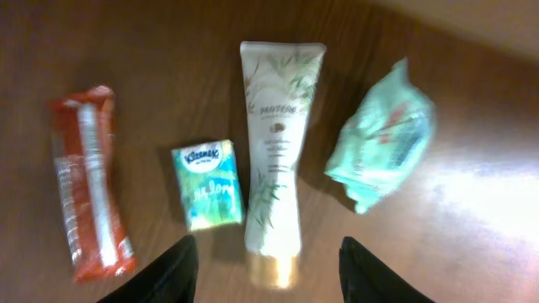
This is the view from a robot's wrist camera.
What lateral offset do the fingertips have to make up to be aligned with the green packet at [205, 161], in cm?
left: 5.1 cm
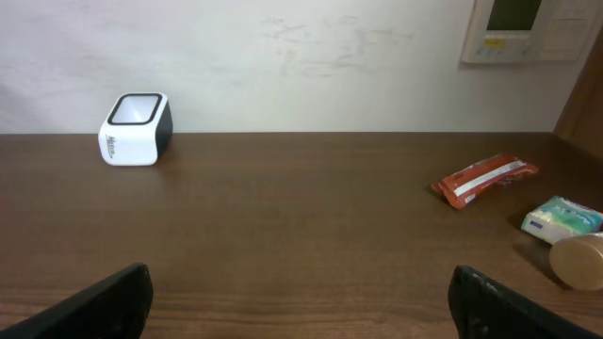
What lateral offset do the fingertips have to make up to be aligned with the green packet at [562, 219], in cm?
right: 29.3 cm
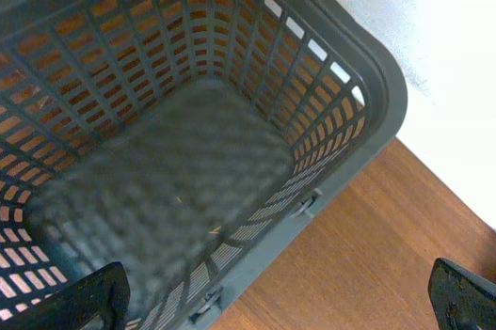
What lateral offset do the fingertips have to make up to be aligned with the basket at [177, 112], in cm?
left: 16.8 cm
